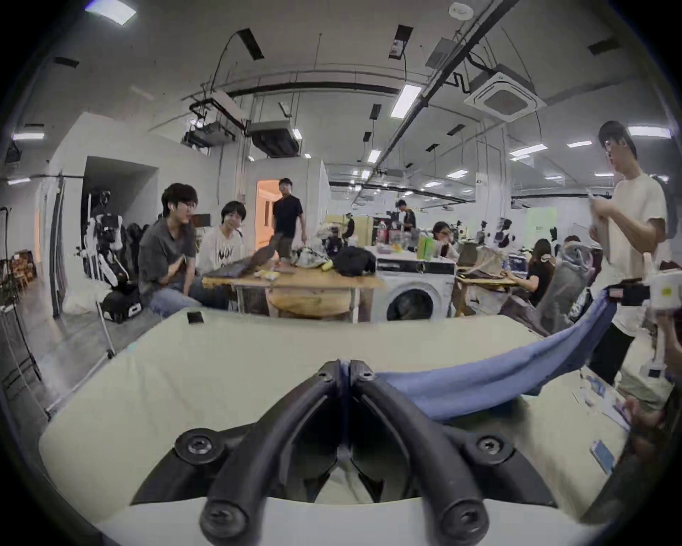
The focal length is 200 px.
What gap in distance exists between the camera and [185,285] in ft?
3.618

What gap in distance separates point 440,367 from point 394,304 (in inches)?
28.37

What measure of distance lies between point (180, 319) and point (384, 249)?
130.3 cm

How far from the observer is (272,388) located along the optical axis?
1.635 ft

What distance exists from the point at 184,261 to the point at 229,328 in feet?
2.500

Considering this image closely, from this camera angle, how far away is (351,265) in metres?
1.182

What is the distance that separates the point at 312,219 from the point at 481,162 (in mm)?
5894

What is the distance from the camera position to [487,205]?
16.444 feet

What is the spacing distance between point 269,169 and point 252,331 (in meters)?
5.992

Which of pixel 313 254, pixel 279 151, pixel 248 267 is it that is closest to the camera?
pixel 248 267

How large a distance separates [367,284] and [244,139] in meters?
6.222

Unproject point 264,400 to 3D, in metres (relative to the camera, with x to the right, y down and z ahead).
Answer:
(-0.204, 0.338, 0.449)

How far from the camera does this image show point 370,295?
130.0 centimetres

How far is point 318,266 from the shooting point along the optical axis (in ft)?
4.258

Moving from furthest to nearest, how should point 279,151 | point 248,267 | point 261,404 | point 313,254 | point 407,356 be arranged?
1. point 279,151
2. point 313,254
3. point 248,267
4. point 407,356
5. point 261,404

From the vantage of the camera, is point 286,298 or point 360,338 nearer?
point 360,338

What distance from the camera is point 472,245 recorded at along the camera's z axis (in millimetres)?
1503

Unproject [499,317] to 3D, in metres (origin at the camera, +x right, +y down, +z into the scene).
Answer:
(1.021, 0.286, 1.032)

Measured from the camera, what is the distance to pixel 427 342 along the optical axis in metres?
0.811

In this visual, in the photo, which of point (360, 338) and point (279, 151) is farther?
point (279, 151)

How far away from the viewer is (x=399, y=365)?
0.654 metres

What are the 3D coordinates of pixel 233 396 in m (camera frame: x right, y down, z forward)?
(-0.291, 0.333, 0.432)

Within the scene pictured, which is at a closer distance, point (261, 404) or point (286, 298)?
point (261, 404)
